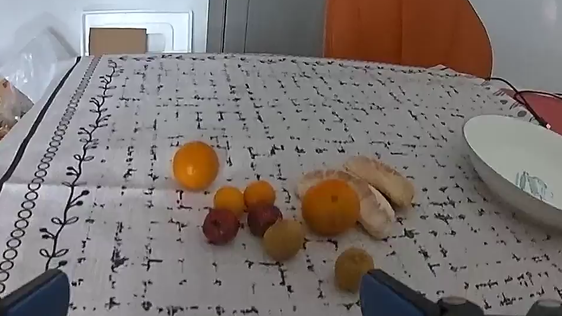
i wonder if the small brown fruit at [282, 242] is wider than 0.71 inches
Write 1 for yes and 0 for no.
1
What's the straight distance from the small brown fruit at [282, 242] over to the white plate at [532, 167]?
13.8 inches
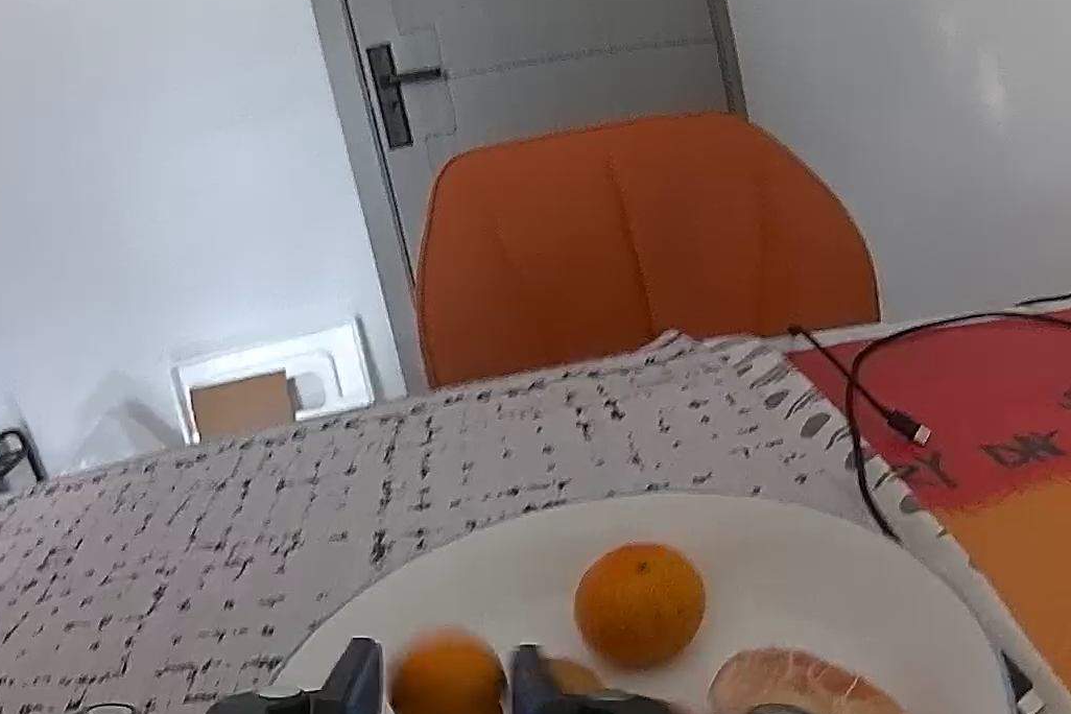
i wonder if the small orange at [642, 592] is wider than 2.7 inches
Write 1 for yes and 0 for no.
0
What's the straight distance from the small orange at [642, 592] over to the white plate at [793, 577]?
2.1 inches
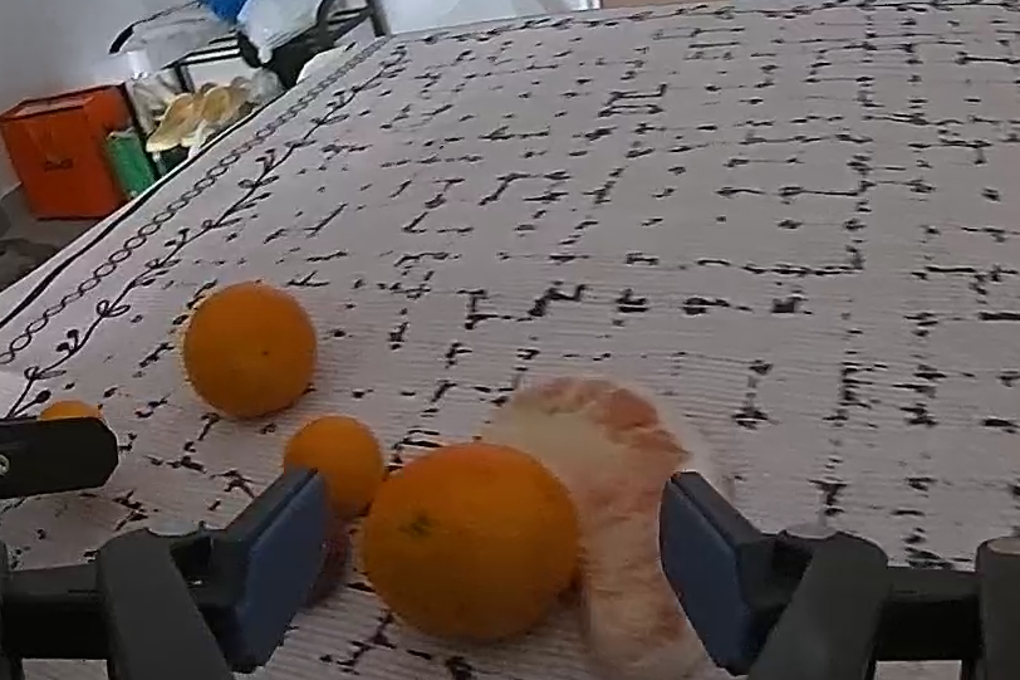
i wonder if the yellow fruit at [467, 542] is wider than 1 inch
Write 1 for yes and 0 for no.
1
